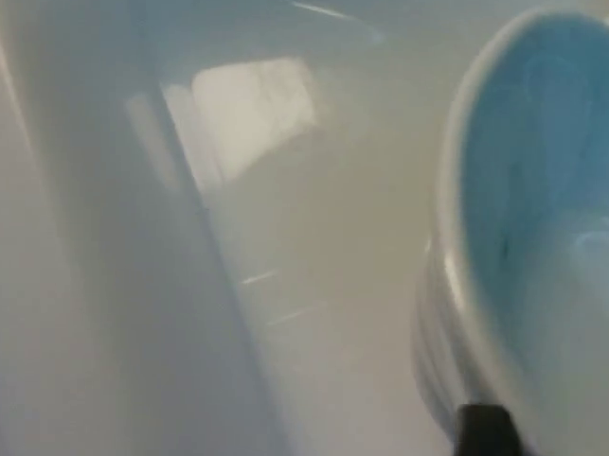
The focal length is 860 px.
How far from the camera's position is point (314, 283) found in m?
0.346

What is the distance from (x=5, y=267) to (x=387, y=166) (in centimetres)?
16.1

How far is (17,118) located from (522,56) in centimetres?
25.5

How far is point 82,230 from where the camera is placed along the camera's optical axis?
365 mm

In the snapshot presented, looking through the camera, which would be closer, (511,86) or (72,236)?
(511,86)

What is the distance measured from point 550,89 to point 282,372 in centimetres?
17.7

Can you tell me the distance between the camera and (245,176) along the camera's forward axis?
0.364 meters

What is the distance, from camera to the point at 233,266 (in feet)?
1.160

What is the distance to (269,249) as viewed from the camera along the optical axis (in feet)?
1.160

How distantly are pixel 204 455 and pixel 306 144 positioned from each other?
0.132 meters

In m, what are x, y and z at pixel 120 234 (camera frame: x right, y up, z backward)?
(-0.074, -0.003, -0.362)

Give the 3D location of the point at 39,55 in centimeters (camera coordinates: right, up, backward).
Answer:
(-11.3, 7.5, -39.1)

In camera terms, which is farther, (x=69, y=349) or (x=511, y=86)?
(x=69, y=349)

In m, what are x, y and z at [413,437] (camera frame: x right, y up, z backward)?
(0.041, -0.080, -0.323)

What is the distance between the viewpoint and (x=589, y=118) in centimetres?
20.7

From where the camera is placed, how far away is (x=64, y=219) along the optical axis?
1.206ft

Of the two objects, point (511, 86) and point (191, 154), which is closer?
point (511, 86)

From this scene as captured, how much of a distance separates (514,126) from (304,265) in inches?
6.50

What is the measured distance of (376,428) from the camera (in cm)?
32.6

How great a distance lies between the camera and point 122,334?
13.78 inches

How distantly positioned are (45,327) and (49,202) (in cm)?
5.2
